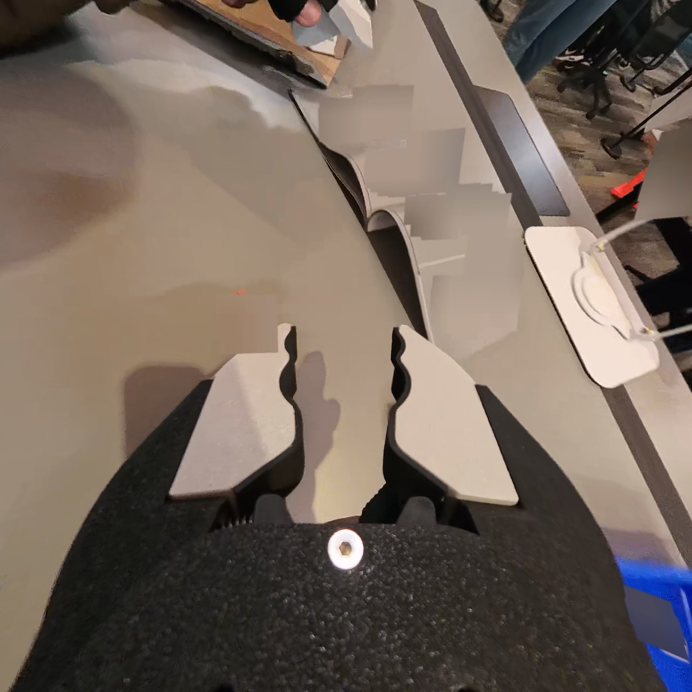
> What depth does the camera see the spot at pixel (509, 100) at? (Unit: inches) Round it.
It's about 20 in away.
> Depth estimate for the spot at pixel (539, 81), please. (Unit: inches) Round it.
Around 108 in.
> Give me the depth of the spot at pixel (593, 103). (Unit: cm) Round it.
The spot at pixel (593, 103) sits about 299 cm away.
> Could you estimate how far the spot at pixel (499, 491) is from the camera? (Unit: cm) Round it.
Around 6 cm.
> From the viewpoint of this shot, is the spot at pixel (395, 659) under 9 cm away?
yes
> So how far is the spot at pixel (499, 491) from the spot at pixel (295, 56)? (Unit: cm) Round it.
Estimated: 43 cm.
